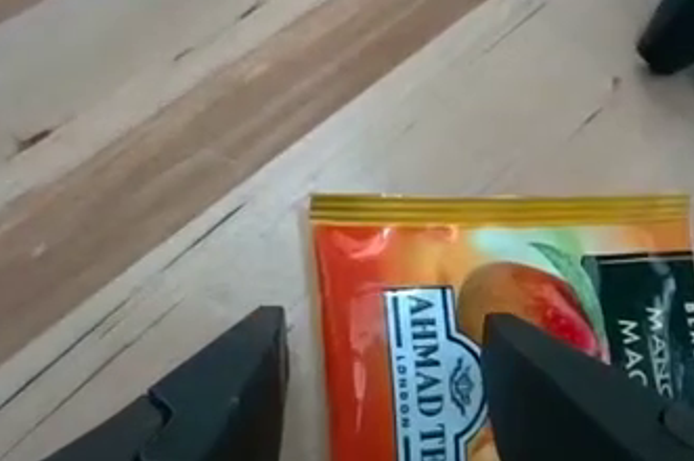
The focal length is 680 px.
(1) how to center the jaws on the packet? left or right, up or down, how much
Reply in plain English.
Solution: In the wrist camera view, aligning the jaws with the packet takes a move of 0.5 cm to the right and 1.2 cm up.
(2) Along the approach axis only, how far from the fingertips to the packet? Reply in plain English.
Solution: Only counting the approach direction, the packet is forward of the fingertip plane by 0.5 cm.
